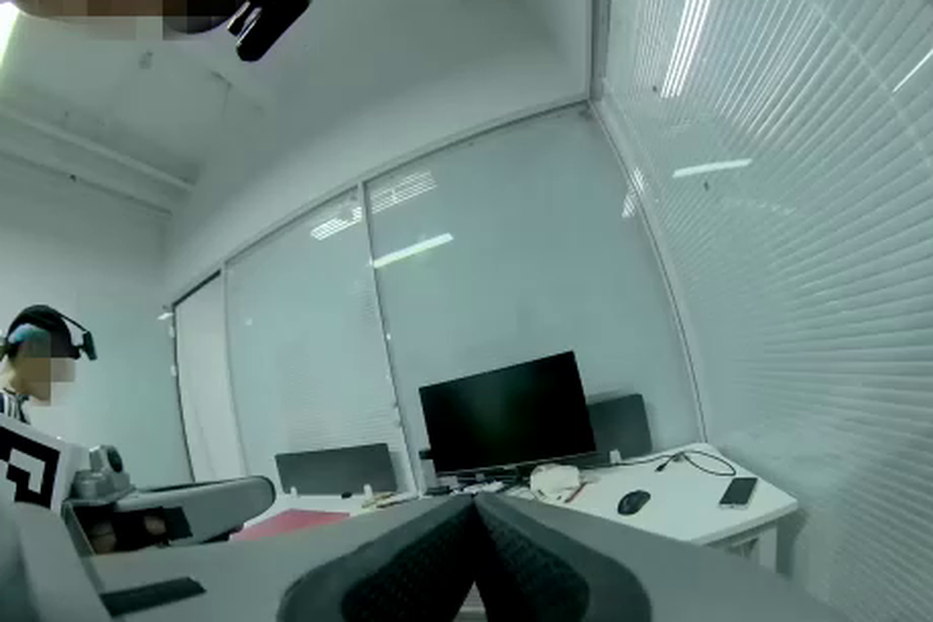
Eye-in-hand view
Before I do anything, I need to know how wide the monitor is.
[A] 14 inches [B] 6 inches
A
Estimate the camera's range to the monitor.
[A] 14 inches [B] 43 inches [C] 8 inches [D] 25 inches
B
